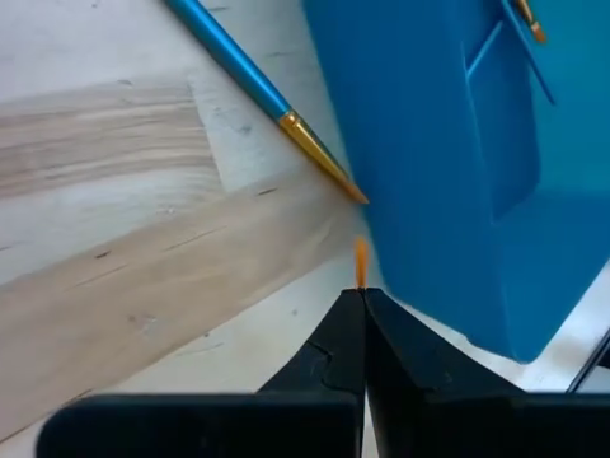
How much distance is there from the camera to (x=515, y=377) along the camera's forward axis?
29.5 centimetres

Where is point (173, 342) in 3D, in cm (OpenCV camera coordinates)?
(-4.5, 3.9, 14.3)

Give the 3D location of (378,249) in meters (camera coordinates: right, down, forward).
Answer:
(0.035, 0.010, 0.194)

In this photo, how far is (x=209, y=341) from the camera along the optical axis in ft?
0.496

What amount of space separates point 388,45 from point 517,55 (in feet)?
0.539

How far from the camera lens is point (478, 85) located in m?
0.229

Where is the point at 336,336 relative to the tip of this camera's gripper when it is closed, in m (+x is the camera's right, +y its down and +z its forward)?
(-0.009, 0.000, -0.032)

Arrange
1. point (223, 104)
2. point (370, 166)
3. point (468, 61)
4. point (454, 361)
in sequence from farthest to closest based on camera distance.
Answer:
point (468, 61) → point (370, 166) → point (223, 104) → point (454, 361)

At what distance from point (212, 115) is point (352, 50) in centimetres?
5.5

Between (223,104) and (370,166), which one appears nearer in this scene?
(223,104)

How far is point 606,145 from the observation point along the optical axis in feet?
0.811

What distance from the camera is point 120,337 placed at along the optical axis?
133 millimetres

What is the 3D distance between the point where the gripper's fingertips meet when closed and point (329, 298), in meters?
0.075

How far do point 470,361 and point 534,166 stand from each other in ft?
0.838

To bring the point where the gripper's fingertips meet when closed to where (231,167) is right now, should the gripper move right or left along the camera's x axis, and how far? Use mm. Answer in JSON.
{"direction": "left", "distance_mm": 41}

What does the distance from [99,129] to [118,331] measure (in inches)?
2.47

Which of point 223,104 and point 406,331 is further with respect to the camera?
point 223,104

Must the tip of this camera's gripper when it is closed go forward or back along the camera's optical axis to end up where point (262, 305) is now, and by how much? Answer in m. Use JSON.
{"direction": "forward", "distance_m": 0.054}

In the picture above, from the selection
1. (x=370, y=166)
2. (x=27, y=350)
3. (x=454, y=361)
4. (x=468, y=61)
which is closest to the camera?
(x=454, y=361)

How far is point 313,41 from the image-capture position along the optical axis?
0.163 m

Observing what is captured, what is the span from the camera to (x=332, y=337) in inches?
2.99

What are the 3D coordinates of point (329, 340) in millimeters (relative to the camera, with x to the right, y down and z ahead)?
(5, 20, 75)

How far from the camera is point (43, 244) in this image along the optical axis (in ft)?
0.390

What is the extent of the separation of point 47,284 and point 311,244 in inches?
3.70

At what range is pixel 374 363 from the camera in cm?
8.4

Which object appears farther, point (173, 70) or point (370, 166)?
point (370, 166)

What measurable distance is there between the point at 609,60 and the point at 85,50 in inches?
10.60
